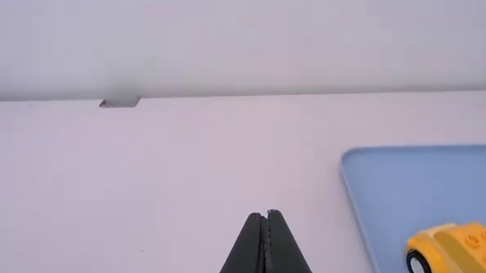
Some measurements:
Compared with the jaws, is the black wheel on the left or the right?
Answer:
right
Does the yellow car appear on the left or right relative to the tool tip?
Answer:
right
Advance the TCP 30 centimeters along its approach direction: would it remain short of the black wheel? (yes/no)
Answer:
no
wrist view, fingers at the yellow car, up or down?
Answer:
down
